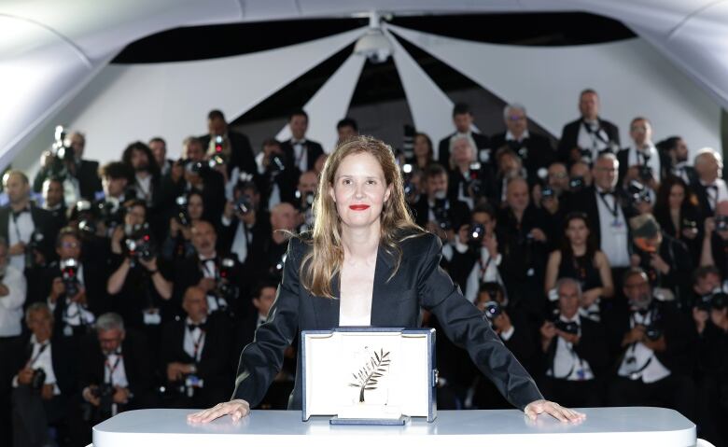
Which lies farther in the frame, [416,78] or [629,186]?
[416,78]

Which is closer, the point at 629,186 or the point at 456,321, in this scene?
the point at 456,321

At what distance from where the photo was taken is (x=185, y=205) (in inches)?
247

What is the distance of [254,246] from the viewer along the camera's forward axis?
6.27 meters

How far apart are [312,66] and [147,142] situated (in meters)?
1.33

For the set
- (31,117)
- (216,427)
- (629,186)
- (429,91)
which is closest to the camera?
(216,427)

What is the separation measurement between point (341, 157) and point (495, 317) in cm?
352

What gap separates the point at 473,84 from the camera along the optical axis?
7348 mm

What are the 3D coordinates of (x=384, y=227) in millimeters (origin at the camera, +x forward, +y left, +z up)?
(2449, -48, -9)

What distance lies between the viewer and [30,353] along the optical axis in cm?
588

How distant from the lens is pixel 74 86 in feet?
14.7

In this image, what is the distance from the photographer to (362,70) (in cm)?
756

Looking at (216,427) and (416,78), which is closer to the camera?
(216,427)

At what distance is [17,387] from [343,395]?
421 centimetres

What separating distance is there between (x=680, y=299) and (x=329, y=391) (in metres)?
4.34

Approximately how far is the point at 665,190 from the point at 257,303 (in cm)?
256

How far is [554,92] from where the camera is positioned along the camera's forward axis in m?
7.19

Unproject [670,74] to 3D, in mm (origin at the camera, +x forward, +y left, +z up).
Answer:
(6992, -2113, 1029)

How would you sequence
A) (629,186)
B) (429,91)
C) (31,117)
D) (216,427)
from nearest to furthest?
(216,427), (31,117), (629,186), (429,91)

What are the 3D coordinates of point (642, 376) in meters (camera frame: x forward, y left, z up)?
(5.64, -1.55, -0.85)

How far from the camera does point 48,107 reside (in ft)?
14.0

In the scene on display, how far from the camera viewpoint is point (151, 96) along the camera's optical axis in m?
7.38

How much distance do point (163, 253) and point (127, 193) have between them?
1.65 ft
